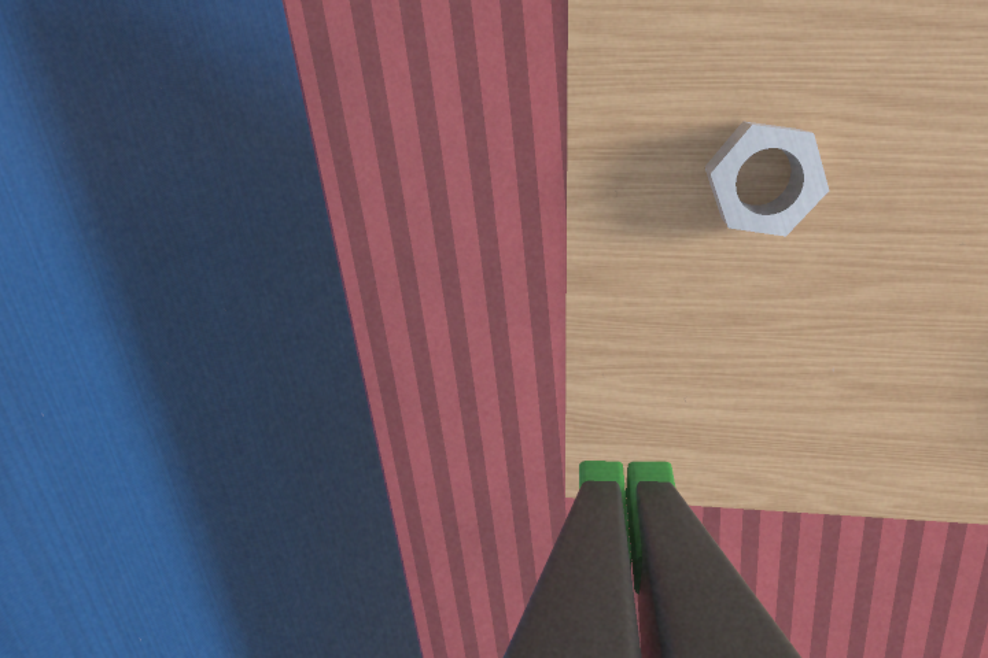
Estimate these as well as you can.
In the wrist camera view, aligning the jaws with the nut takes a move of sixty millimetres right and twenty-five millimetres up.
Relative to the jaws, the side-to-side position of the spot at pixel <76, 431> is two hundred sixty millimetres left.
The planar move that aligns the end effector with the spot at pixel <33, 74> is two hundred sixty-nine millimetres left and forty-two millimetres up.
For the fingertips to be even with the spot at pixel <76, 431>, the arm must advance one hundred forty-four millimetres.
